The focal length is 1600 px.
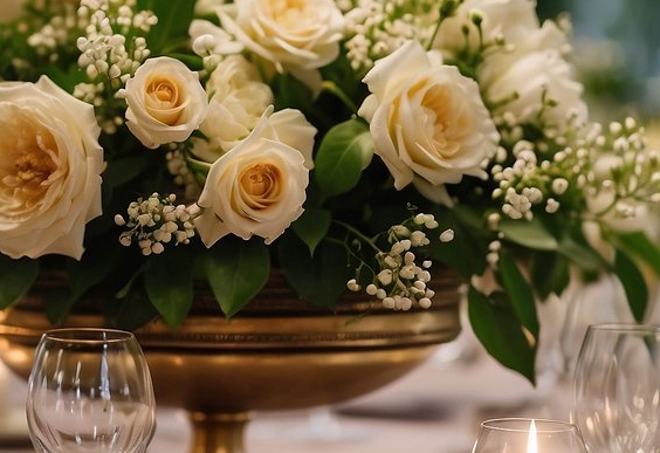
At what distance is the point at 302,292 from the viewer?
62.6 inches

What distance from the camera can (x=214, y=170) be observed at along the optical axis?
1518 millimetres

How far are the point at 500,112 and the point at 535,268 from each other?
0.59 feet

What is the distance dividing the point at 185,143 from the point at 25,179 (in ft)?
0.54

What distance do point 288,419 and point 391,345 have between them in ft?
3.06

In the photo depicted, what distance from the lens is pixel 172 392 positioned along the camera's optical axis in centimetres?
171

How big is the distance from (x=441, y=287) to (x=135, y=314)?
0.34 meters

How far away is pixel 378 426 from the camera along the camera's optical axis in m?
2.59

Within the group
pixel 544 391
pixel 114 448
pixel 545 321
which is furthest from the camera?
pixel 544 391

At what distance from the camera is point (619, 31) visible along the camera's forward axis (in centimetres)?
1263

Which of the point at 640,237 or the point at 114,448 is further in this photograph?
the point at 640,237

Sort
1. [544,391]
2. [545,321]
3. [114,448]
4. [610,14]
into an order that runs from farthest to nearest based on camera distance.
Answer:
[610,14]
[544,391]
[545,321]
[114,448]

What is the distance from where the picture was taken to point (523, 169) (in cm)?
165

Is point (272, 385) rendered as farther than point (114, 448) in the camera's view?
Yes

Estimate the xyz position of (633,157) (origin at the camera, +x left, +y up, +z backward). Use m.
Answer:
(-0.33, 0.07, -1.77)

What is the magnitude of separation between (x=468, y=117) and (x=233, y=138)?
0.24 metres

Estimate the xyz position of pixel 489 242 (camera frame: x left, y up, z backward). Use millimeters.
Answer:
(-168, -18, -1701)

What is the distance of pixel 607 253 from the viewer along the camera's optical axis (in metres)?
2.04

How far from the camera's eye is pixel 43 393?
4.35ft

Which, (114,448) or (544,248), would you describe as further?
(544,248)

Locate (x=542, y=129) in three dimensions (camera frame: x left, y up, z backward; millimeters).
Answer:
(-233, 106, -1775)

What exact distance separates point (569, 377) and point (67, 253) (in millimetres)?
745

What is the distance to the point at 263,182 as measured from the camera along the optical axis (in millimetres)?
1533
